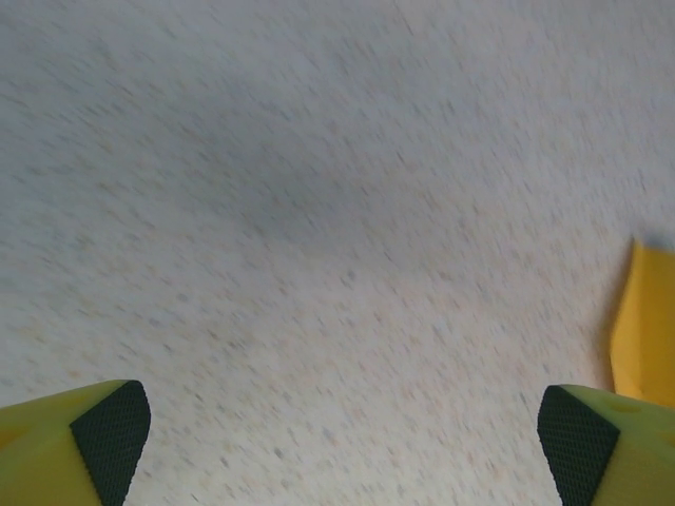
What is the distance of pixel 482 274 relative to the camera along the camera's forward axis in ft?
0.884

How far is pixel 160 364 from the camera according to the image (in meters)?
0.211

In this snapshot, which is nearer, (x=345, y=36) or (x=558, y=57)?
(x=345, y=36)

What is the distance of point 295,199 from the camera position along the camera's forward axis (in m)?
0.247

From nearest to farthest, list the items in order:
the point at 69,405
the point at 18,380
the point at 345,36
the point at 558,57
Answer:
1. the point at 69,405
2. the point at 18,380
3. the point at 345,36
4. the point at 558,57

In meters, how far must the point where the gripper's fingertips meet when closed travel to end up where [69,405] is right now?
0.055

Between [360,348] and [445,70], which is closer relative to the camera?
[360,348]

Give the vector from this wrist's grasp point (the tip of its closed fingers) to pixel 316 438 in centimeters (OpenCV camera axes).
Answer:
(-1.2, 6.7, 13.1)

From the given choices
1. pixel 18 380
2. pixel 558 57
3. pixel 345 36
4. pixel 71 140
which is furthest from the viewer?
pixel 558 57

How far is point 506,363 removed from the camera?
0.262 m

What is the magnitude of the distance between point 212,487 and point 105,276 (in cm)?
12.1

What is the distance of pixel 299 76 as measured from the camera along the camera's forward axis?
0.263 meters

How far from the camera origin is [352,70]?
0.274 m

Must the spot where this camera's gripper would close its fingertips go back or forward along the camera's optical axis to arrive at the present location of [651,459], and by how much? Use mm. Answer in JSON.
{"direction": "back", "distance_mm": 32}

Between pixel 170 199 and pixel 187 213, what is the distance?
0.039 feet

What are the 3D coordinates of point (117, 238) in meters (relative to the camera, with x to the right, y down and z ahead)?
(-0.117, -0.007, 0.217)

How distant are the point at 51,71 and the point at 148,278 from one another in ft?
0.422

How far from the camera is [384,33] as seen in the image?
286mm

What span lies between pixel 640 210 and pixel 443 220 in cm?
17.3

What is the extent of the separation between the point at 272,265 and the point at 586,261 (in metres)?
0.224

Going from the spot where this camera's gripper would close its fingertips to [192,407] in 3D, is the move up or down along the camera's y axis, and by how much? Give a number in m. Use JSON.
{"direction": "down", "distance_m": 0.046}

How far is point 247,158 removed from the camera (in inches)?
9.60

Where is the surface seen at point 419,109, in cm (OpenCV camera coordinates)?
(5.6, -9.8, 28.1)

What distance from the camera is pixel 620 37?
34.7 centimetres

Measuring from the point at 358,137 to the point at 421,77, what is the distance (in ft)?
0.230

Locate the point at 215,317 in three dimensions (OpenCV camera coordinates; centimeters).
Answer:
(-6.6, 3.5, 22.2)
